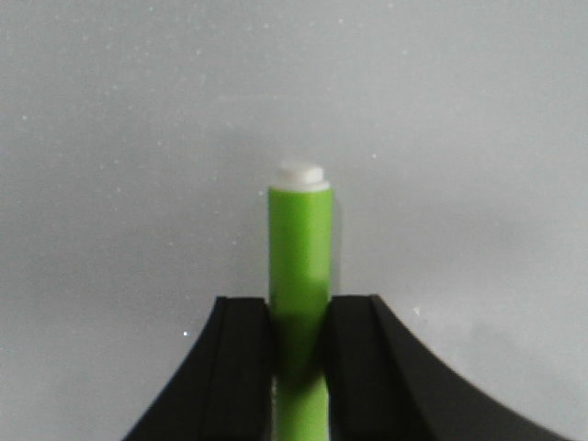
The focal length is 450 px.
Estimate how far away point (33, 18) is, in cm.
10.8
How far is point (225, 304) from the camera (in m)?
0.104
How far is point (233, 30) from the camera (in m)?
0.109
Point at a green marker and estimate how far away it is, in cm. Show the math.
Pixel: (300, 197)
Edge pixels: (270, 302), (327, 302)
Apparent size = 327 - 270 = 57 px
Real size ≈ 1.3 cm
Distance from the camera = focal length · real size / apparent size = 450 · 1.3 / 57 = 10.3 cm
